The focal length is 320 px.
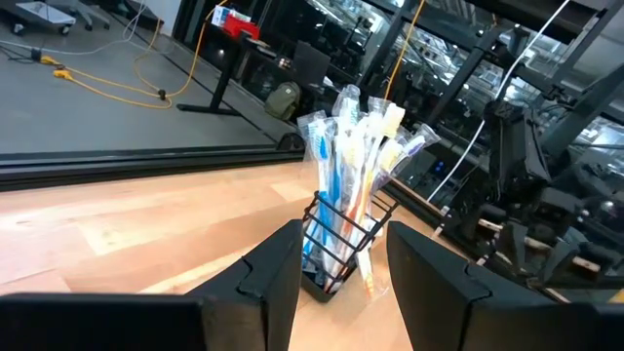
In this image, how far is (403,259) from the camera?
90 mm

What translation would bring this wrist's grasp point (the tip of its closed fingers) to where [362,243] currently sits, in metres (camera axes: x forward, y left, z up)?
(0.212, -0.038, -0.047)

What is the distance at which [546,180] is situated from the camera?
56.2 centimetres

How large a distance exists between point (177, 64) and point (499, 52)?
3.735 m

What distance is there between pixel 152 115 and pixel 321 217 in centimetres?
251.8

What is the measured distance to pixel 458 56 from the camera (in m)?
3.190

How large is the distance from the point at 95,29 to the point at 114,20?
72.1 centimetres

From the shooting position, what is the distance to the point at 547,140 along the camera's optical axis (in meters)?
1.014

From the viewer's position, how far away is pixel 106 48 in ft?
10.359

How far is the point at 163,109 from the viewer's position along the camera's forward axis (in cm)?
261.8

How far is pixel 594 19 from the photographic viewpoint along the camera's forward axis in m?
2.640

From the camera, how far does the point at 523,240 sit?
1.603 ft

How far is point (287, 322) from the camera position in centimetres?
8.0

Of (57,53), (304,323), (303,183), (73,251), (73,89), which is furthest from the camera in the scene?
(57,53)

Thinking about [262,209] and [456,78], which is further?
[456,78]

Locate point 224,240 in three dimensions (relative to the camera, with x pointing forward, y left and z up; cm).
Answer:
(36.1, 10.3, -7.1)

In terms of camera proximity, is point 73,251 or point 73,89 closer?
point 73,251

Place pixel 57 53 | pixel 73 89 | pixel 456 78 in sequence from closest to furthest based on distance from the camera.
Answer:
pixel 456 78 < pixel 73 89 < pixel 57 53

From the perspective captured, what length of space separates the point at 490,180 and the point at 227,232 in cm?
57.4

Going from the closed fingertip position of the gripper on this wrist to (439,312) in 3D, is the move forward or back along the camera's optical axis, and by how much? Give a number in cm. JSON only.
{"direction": "back", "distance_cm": 4.0}

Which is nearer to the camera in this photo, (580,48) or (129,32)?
(580,48)

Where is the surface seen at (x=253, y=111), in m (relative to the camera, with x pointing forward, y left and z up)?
(3.728, 0.721, 0.792)

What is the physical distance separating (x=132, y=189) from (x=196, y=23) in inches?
195.38

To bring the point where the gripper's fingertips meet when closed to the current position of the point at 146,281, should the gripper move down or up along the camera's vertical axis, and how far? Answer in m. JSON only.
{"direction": "down", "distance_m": 0.069}

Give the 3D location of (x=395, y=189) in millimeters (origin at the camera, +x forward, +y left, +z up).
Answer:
(810, -206, -28)

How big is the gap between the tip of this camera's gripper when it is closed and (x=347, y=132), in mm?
209

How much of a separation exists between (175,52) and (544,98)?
14.250 feet
